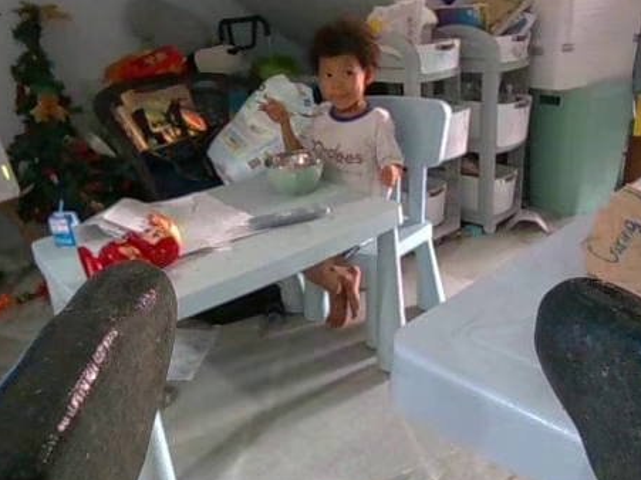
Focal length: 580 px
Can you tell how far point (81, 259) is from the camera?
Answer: Approximately 100.9 cm.
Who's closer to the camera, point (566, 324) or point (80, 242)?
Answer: Point (566, 324).
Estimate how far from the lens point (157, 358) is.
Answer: Approximately 9.3 cm.
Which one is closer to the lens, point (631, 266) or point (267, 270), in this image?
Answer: Point (631, 266).
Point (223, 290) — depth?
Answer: Approximately 102.8 cm.
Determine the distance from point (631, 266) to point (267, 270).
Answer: Approximately 80.5 cm.
